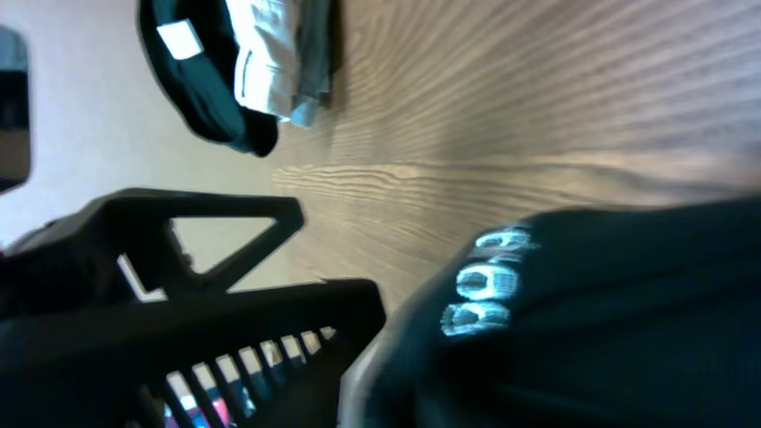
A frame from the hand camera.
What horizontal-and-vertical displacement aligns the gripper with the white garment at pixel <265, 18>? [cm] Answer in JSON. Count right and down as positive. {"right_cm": -9.5, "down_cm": -8.6}
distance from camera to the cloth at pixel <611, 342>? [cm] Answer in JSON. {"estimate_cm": 15.2}
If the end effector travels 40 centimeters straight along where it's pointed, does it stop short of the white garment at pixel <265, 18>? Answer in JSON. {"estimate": false}
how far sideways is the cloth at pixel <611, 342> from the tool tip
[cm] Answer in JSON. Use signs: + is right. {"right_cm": 9.3}
